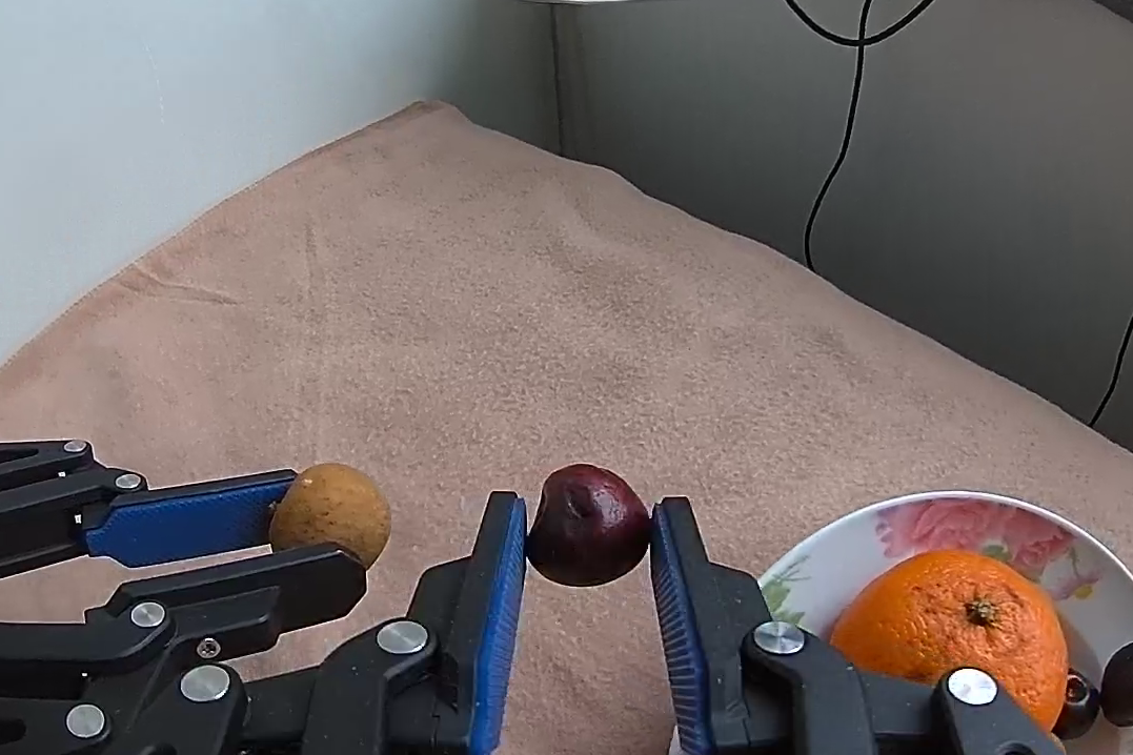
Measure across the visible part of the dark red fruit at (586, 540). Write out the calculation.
Actual span ≈ 2.3 cm
Endpoints: (573, 585), (609, 471)
Span in the image = √((609 - 573)² + (585 - 471)²) = 120 px
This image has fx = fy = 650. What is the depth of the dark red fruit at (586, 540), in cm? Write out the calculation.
Depth = focal length × actual span / span in the image = 650 × 2.3 / 120 = 12.5 cm
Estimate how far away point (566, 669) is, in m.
0.185
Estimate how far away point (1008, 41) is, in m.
0.268
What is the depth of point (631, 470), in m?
0.234
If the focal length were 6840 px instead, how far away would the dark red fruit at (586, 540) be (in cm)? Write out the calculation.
Depth = focal length × actual span / span in the image = 6840 × 2.3 / 120 = 131.1 cm
